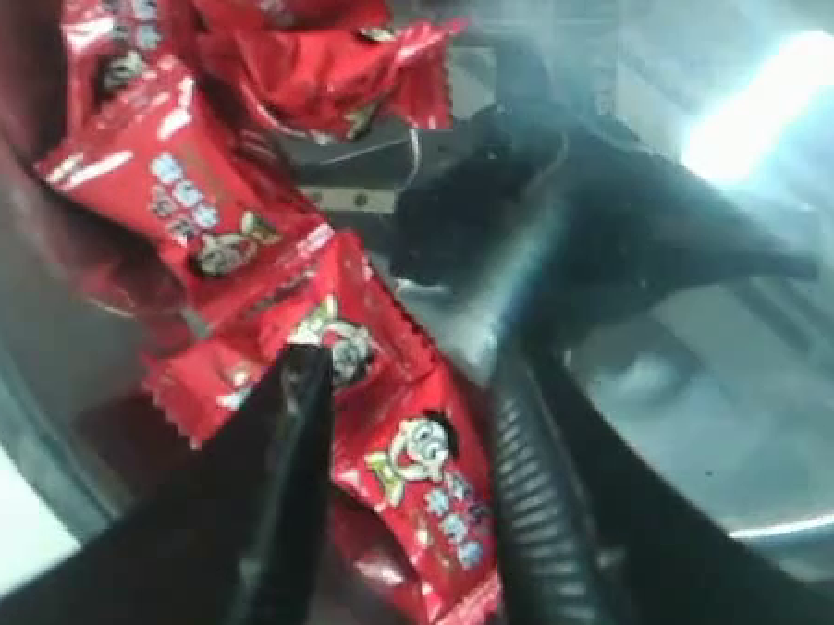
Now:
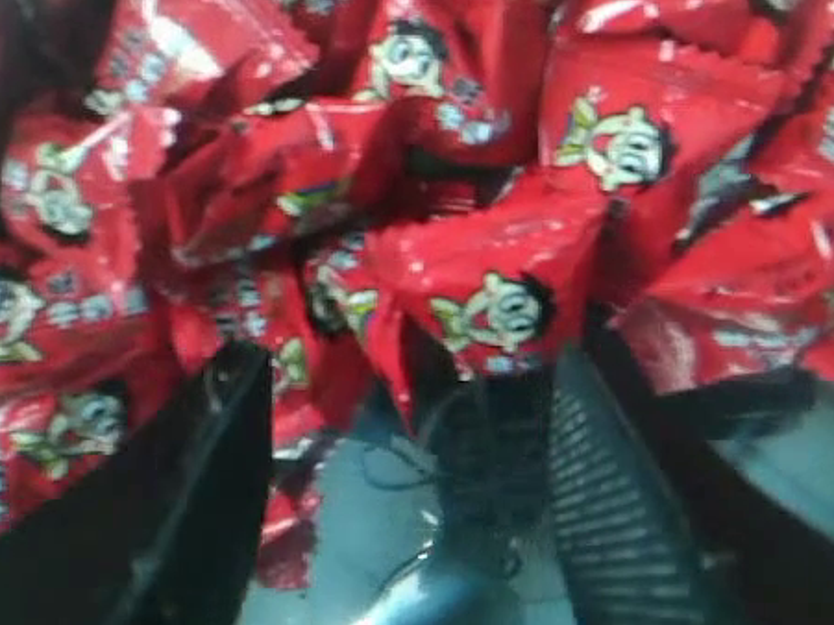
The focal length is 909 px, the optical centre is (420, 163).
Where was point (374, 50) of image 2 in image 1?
out of view
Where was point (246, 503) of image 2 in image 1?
on the gripper
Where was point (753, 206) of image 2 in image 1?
out of view
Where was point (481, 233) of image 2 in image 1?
out of view
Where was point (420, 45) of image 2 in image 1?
out of view
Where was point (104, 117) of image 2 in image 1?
out of view
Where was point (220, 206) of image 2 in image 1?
out of view
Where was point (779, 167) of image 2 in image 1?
out of view
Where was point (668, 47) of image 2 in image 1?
out of view
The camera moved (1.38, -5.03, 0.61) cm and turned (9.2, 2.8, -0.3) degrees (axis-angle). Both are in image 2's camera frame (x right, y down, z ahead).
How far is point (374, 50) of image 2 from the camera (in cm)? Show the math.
Same point in image 1: out of view, so can't triangulate
Estimated depth ≈ 12.9 cm
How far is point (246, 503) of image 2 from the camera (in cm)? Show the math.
Same point in image 1: it moves with the camera, so can't triangulate
Estimated depth ≈ 10.4 cm
